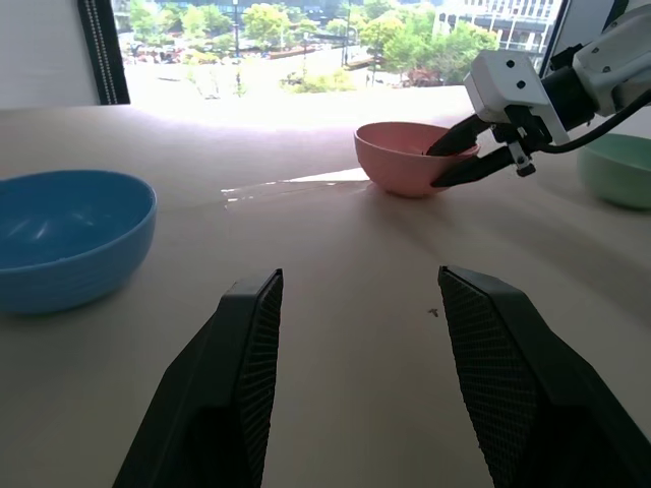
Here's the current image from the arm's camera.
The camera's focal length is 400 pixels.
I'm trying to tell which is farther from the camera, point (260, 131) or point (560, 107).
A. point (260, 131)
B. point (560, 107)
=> A
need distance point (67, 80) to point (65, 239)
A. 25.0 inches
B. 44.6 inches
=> A
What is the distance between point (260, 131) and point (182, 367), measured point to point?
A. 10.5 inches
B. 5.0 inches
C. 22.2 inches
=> C
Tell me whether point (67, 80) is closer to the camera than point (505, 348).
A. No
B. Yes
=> A
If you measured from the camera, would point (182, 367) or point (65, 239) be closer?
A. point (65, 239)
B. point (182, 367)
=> B
